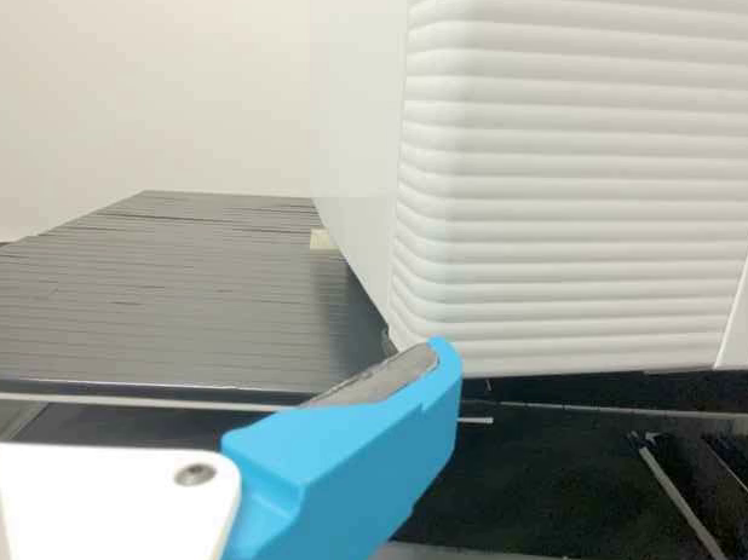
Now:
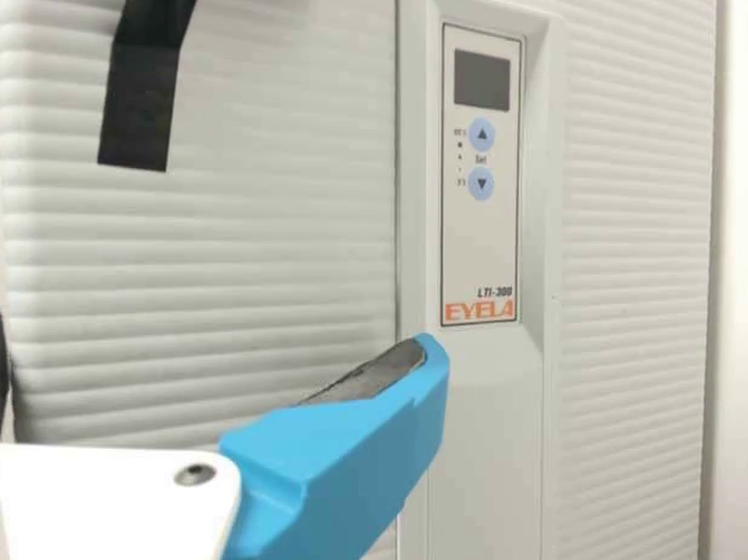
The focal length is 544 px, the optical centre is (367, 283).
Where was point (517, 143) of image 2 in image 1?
out of view
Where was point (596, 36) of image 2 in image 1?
out of view
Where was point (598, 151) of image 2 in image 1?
out of view
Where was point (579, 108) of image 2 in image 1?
out of view
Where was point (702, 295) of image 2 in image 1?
out of view
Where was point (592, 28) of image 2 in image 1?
out of view
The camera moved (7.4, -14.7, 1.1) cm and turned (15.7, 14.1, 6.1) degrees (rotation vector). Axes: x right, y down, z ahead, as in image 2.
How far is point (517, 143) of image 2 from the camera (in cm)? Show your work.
Match in image 1: out of view, so can't triangulate
Depth ~ 16.4 cm
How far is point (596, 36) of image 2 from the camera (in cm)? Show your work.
Match in image 1: out of view, so can't triangulate
Depth ~ 17.2 cm
